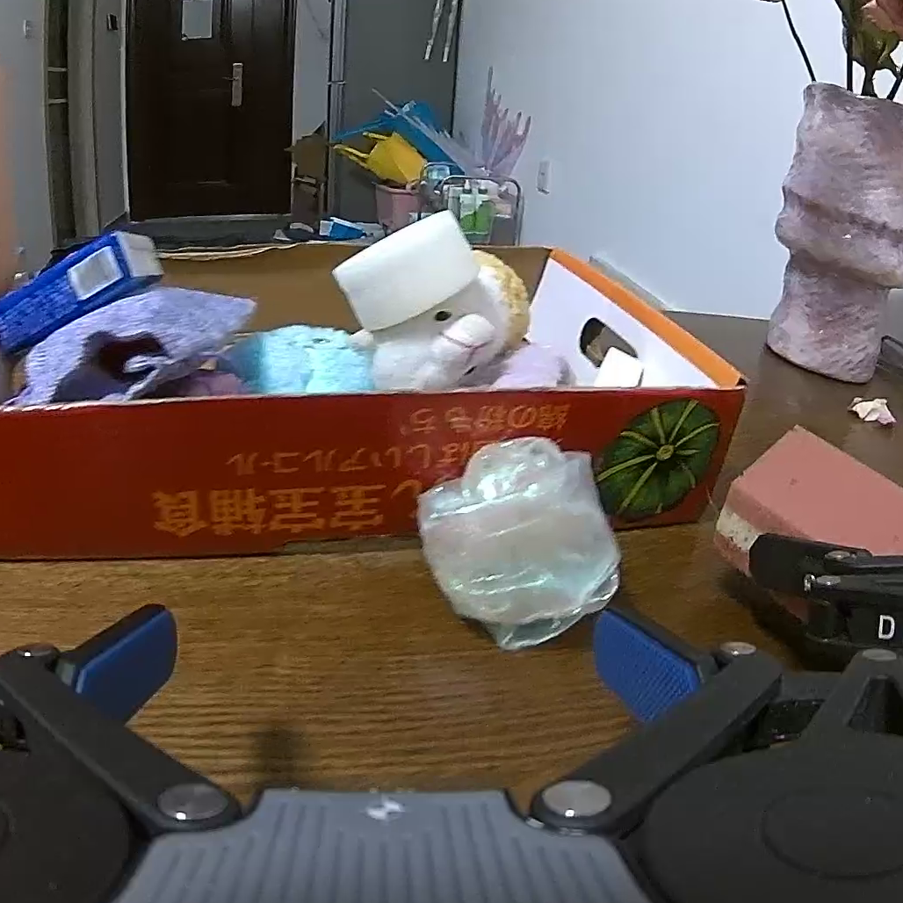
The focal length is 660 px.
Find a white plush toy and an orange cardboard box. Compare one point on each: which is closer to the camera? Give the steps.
White plush toy: at (437, 307), depth ≈ 28.4 cm
Orange cardboard box: at (178, 474), depth ≈ 22.3 cm
Comparison: 22.3 < 28.4
Answer: orange cardboard box
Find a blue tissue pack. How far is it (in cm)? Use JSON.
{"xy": [115, 264], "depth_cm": 25.4}
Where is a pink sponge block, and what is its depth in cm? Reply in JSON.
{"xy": [808, 490], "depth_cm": 20.9}
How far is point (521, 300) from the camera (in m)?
0.338
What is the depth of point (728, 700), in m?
0.079
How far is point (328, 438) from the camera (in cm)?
22.5
